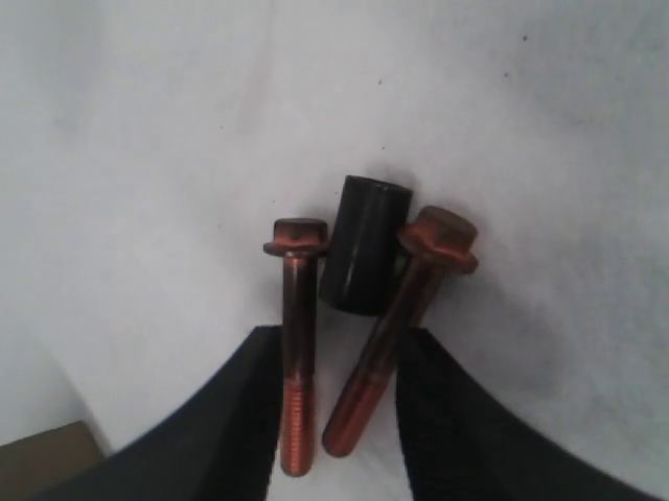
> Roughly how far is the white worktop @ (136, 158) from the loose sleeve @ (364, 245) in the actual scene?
10.9 centimetres
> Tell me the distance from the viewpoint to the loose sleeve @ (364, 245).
12.6 centimetres
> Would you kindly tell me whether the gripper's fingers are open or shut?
The gripper's fingers are open, with a gap between them.
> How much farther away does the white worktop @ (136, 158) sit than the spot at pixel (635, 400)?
8.1 centimetres
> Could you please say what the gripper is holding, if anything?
The gripper doesn't appear to be holding anything.
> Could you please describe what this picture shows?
Two reddish-brown flanged bolts and a short black cylinder lie close together on a pale surface, with dark, blurry gripper fingers at the bottom and the corner of a brown object at the lower left.
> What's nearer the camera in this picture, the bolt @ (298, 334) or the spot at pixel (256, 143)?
the bolt @ (298, 334)
